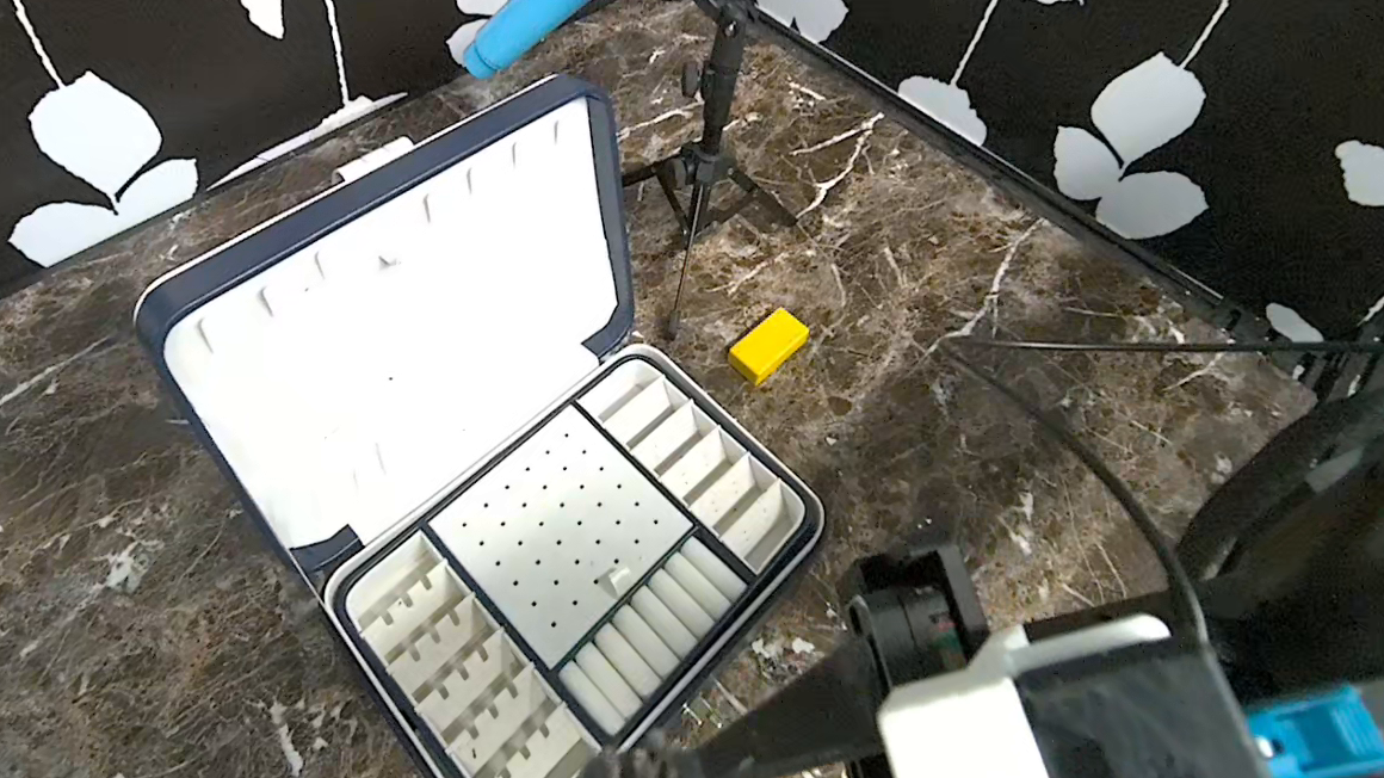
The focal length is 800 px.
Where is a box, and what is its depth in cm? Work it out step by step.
Position in the image: (547, 537)
Opposite edges: (318, 591), (702, 390)
Size in the image = sqrt((702 - 318)^2 + (591 - 390)^2) = 433 px
Physical size: about 23.4 cm
Distance from the camera = focal length * physical size / size in the image = 800 * 23.4 / 433 = 43.2 cm
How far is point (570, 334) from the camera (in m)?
0.49
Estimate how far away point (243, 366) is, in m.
0.35
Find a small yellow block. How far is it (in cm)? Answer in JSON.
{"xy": [777, 338], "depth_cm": 59.4}
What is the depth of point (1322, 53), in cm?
59.8
